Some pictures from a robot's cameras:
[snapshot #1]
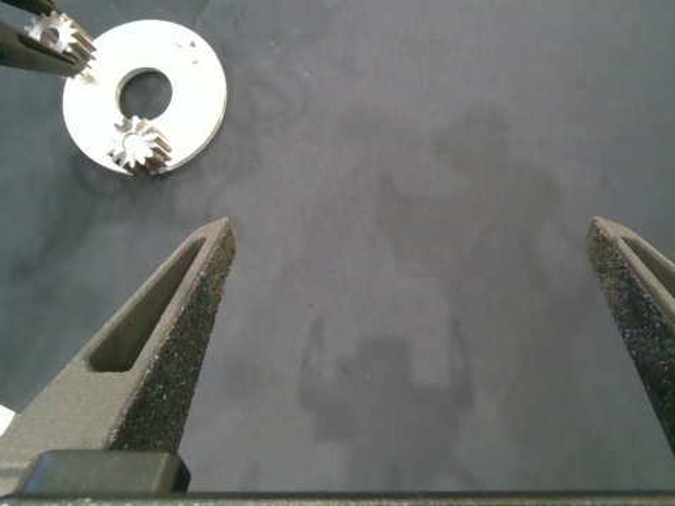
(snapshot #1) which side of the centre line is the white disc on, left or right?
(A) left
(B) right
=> A
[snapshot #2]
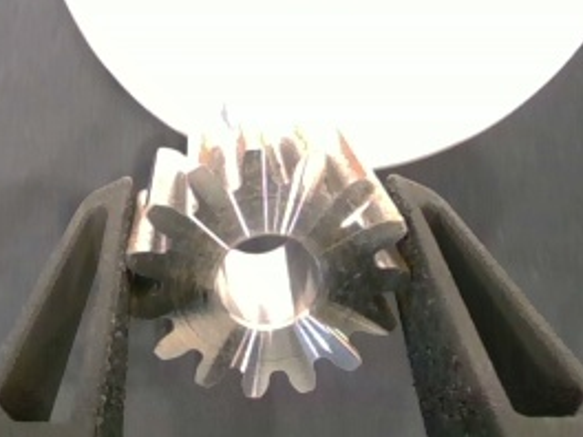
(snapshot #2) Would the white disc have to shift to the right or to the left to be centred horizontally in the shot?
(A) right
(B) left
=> B
